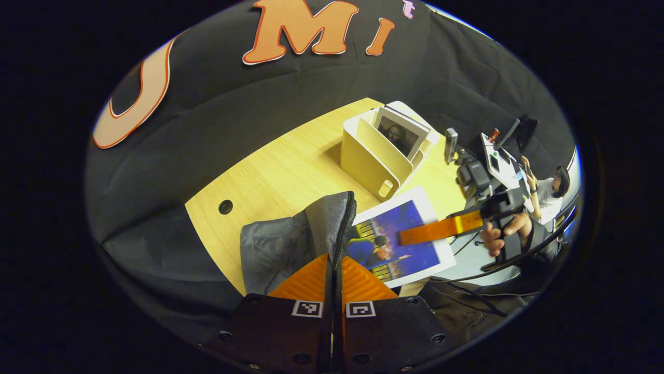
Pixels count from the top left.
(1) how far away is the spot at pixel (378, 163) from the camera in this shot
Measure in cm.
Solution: 42.1cm
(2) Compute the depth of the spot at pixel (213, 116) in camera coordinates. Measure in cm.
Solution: 34.2cm
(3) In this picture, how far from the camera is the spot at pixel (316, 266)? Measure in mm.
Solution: 116mm
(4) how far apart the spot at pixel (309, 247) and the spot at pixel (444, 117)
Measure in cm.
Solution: 131.4cm
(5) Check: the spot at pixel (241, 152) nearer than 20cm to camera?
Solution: Nope
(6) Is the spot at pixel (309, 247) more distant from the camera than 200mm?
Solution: Yep
